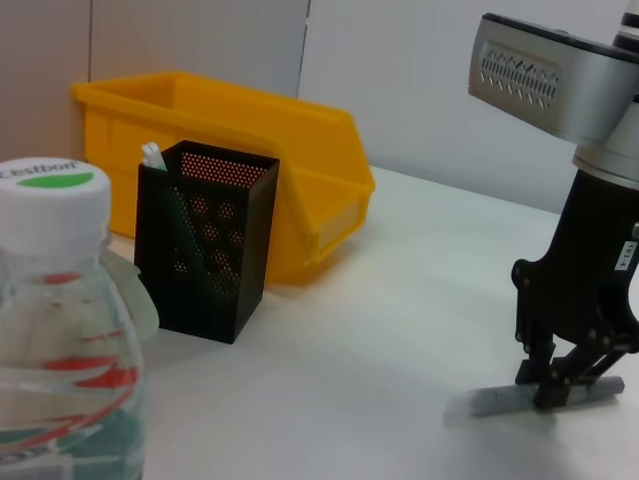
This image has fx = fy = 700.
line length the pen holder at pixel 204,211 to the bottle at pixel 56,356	0.243 metres
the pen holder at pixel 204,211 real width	0.092 metres
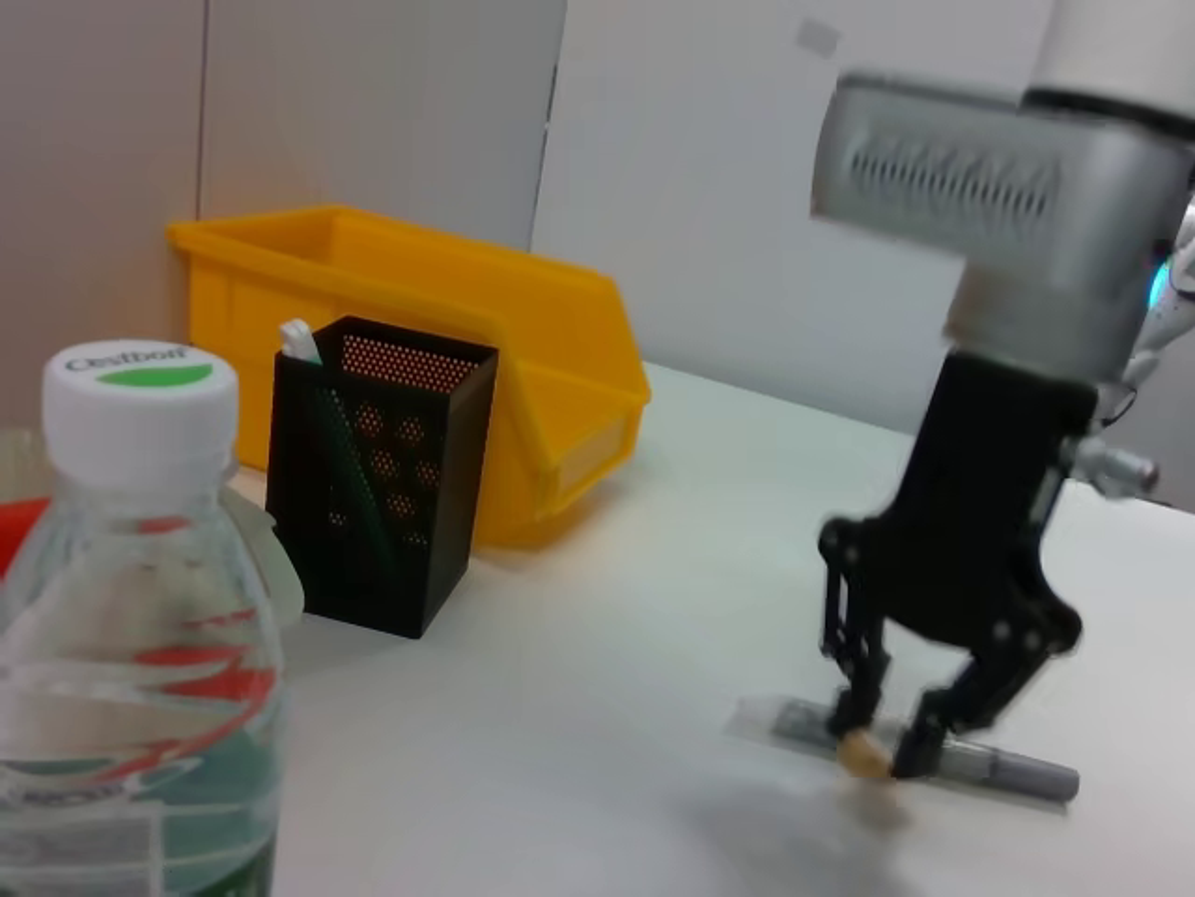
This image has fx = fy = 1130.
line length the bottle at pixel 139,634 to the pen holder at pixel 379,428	0.243 metres
